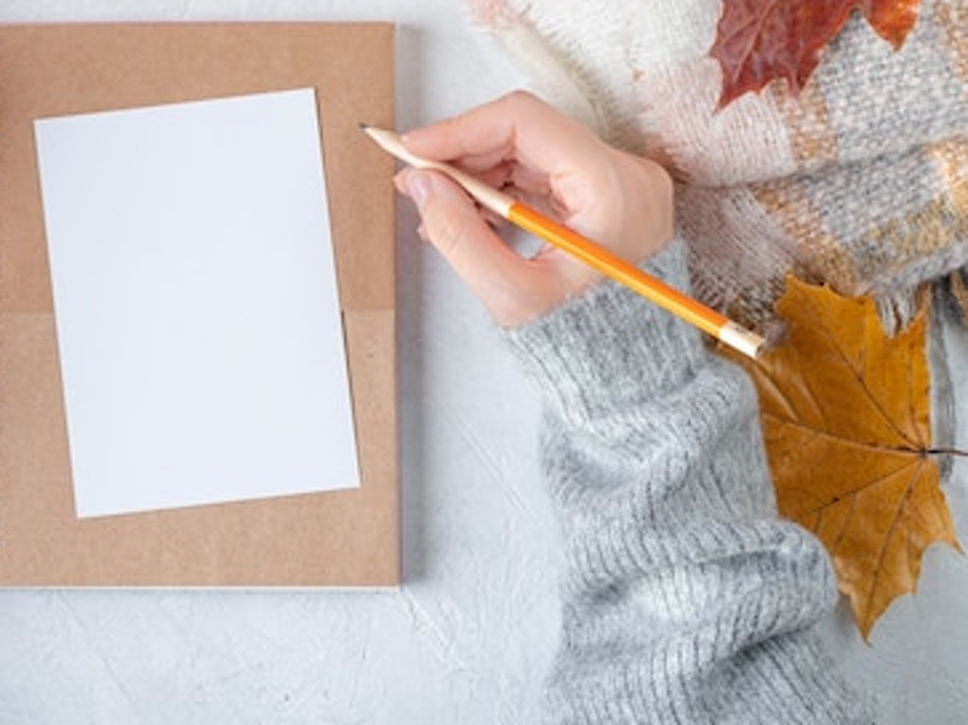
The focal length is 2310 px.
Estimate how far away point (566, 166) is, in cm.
83.0
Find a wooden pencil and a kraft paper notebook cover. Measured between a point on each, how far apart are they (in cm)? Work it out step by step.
Wooden pencil: pixel (582, 249), depth ≈ 80.8 cm
Kraft paper notebook cover: pixel (30, 339), depth ≈ 87.7 cm
Gap in the image plane ≈ 20.0 cm
Depth gap = 87.7 - 80.8 = 6.9 cm
Straight-line distance = √(gap in the image plane² + depth gap²) = √(20.0² + 6.9²) = 21.2 cm
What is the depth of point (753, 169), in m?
0.86
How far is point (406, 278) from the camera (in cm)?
89.2
